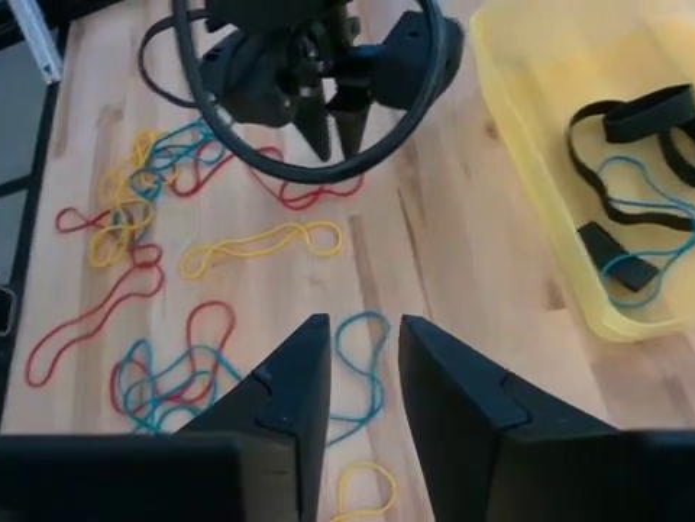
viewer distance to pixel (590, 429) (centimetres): 6
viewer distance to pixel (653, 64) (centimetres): 37
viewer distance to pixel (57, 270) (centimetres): 43
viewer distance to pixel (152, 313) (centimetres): 39
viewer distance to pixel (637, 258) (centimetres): 30
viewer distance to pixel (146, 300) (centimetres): 39
